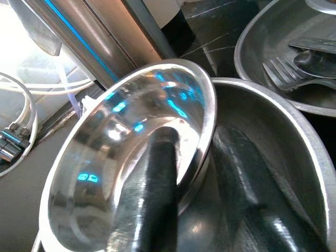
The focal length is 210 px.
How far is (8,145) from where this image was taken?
277mm

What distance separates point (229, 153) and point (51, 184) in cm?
13.1

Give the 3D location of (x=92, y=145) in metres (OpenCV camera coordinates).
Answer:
(-0.066, 0.020, 0.179)

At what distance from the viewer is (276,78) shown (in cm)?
15.1

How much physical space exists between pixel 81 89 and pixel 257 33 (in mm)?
324

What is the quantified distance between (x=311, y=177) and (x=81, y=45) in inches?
9.33

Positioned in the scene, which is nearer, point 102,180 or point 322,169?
point 322,169

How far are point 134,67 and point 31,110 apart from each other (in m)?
0.183

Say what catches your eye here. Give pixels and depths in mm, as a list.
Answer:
- fork [286,71]: 152 mm

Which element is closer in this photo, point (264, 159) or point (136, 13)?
point (264, 159)

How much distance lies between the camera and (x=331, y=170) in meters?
0.078

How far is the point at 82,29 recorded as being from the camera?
0.219 meters

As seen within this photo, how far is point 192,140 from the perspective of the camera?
14.6cm

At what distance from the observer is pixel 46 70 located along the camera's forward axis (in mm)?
408

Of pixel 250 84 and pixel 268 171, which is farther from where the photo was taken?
pixel 250 84

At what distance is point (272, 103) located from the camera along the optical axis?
0.369 feet

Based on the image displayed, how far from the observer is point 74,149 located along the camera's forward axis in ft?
0.560

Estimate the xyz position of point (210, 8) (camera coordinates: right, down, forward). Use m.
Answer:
(0.064, -0.175, 0.320)
